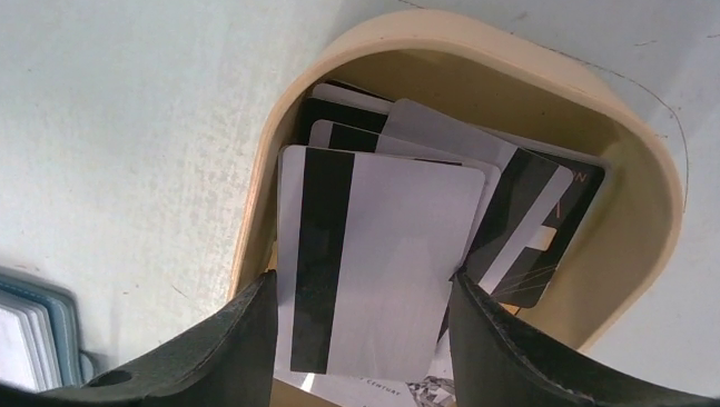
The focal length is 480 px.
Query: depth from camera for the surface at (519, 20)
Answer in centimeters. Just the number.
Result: 13.1
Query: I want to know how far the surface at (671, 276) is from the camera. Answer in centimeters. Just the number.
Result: 16.5
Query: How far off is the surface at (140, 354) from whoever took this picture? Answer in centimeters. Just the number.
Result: 23.5
